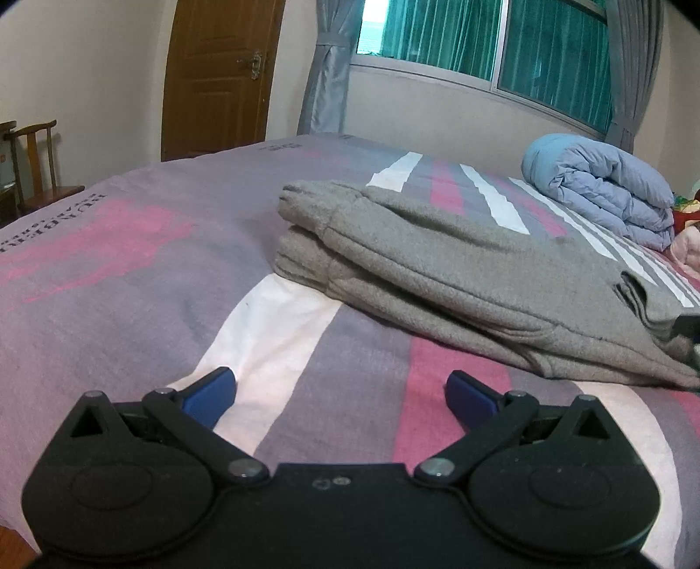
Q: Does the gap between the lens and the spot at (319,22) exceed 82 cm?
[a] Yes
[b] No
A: [a]
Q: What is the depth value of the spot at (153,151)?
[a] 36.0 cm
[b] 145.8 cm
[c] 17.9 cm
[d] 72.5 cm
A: [b]
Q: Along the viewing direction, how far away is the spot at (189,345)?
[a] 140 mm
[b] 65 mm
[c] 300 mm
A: [a]
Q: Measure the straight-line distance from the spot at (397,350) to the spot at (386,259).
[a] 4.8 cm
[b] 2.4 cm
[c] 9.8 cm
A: [a]
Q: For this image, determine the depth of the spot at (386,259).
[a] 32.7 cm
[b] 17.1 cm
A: [b]
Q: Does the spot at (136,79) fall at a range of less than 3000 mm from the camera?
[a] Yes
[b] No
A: [a]
